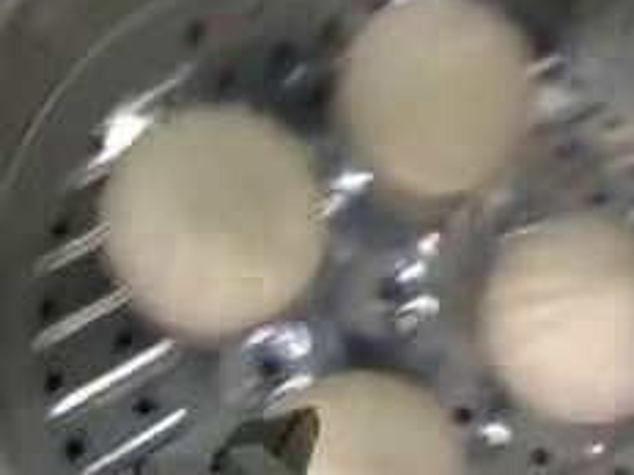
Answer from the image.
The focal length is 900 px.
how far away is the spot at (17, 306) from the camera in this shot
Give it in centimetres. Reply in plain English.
It's 31.7 centimeters away.
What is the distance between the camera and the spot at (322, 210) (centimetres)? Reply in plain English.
Roughly 32.3 centimeters.
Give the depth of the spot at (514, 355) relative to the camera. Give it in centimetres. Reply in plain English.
Its depth is about 30.3 centimeters.
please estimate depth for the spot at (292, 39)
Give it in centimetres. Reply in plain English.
Around 35.9 centimeters.
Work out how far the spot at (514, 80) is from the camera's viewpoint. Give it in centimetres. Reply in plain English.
The spot at (514, 80) sits about 32.0 centimeters away.
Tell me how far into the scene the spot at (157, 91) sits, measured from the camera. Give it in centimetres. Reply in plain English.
Approximately 34.8 centimeters.
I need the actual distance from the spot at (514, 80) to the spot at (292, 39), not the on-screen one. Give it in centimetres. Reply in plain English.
I get 9.2 centimeters.
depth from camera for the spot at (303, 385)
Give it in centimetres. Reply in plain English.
Its depth is about 32.1 centimeters.
